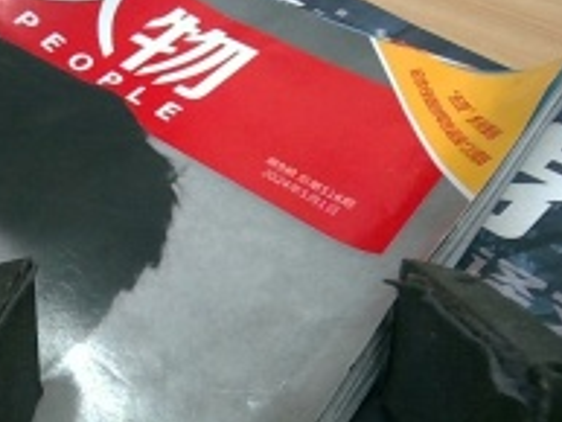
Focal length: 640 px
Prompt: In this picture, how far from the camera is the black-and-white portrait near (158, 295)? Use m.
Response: 0.101

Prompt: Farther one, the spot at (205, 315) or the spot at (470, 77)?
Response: spot at (470, 77)

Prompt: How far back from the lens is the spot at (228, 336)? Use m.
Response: 0.097

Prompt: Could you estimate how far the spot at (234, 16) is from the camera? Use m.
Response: 0.176

